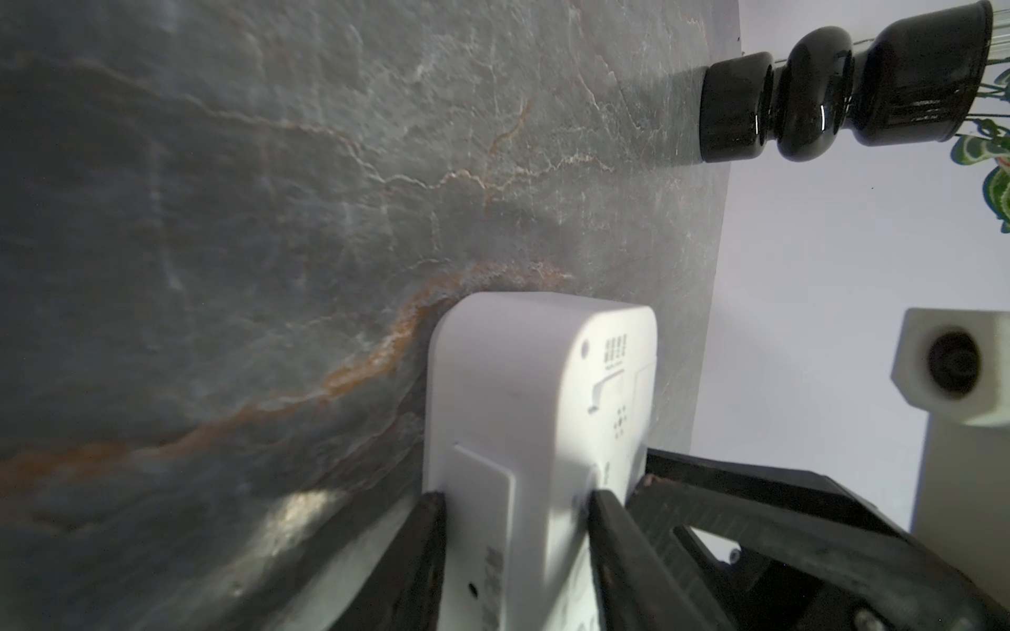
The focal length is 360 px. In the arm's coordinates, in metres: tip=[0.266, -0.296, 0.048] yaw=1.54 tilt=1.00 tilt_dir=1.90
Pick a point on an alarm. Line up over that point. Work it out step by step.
Alarm: at (519, 383)
Going straight down, the gripper lands at: (509, 512)
Offset right in the image ≈ -0.006 m (as if seen from straight overhead; perspective puts the point's pixel right of the landing spot)
Offset up in the image ≈ 0.038 m
Image right, in the arm's axes = (cos(yaw), sin(yaw)) = (cos(1.54), sin(1.54)) = (0.031, 1.000)
Image up, in the arm's axes = (-sin(yaw), cos(yaw)) = (-1.000, 0.031)
Move = offset right × image right + offset up × image up = -0.006 × (0.031, 1.000) + 0.038 × (-1.000, 0.031) = (-0.038, -0.005) m
Goal = tip + move = (0.266, -0.296) + (-0.038, -0.005) = (0.228, -0.301) m
Distance to move = √((-0.038)² + (-0.005)²) = 0.038 m
Lined up already (within 0.02 m)? 0.038 ≥ 0.02, so no
